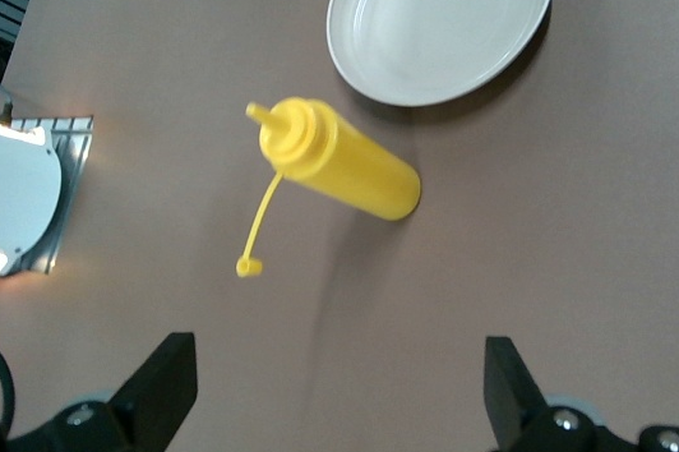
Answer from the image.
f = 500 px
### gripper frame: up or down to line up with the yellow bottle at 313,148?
up

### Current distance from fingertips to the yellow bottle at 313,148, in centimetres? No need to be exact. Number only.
13

